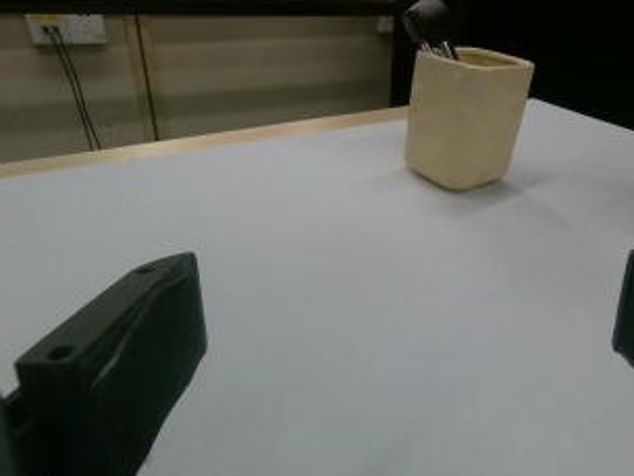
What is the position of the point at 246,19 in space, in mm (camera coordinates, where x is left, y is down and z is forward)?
(225, -711, 1502)

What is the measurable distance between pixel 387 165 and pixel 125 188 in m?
0.233

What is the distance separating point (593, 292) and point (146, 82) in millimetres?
1444

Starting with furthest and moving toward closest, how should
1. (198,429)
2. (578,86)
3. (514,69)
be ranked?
(578,86), (514,69), (198,429)

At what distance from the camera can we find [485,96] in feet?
1.129

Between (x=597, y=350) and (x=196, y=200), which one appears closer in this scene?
(x=597, y=350)

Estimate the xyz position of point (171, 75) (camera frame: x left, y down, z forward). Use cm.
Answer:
(45.0, -50.8, 146.7)

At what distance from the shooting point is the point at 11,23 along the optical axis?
119.2 centimetres

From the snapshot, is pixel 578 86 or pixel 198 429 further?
pixel 578 86

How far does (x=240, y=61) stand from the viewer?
155.9cm

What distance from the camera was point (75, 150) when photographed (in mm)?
1401

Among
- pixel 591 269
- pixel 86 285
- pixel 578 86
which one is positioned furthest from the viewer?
pixel 578 86

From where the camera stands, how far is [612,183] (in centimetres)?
42.2

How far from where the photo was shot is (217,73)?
60.57 inches

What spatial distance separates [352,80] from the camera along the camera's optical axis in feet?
6.012

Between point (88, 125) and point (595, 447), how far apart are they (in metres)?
1.502

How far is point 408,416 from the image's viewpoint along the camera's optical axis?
20.0 cm

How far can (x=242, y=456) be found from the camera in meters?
0.185

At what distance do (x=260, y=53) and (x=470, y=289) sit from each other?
1494 mm

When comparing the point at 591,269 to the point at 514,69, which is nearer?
the point at 591,269

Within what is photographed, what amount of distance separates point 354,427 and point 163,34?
1.462 metres

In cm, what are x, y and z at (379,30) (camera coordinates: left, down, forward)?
(-25.3, -83.3, 179.2)

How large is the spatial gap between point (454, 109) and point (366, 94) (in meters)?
1.632
